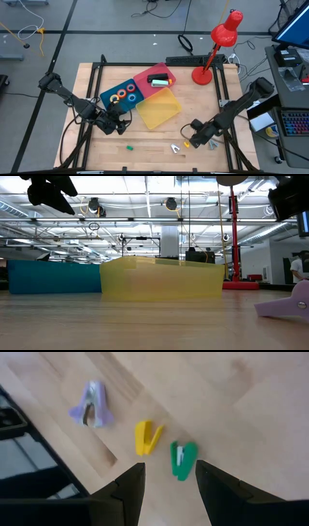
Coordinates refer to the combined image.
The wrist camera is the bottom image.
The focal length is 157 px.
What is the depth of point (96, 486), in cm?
24.2
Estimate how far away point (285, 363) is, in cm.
11.9
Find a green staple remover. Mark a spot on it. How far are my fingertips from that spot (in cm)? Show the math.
Where the fingertips would meet: pixel (170, 466), depth ≈ 10.9 cm
Green staple remover: pixel (183, 461), depth ≈ 15.5 cm
Forward = object depth − fingertip depth = 15.5 − 10.9 = 4.6 cm
Right of the fingertips ≈ 1.8 cm
Down from the fingertips ≈ 0.2 cm
Total distance = √(forward² + right² + down²) = √(4.6² + 1.8² + 0.2²) = 4.9 cm
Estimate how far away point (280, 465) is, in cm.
13.7
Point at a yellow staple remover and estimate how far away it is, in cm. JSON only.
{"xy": [146, 438], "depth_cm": 17.0}
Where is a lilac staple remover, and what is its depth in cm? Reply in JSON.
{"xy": [100, 400], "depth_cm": 17.9}
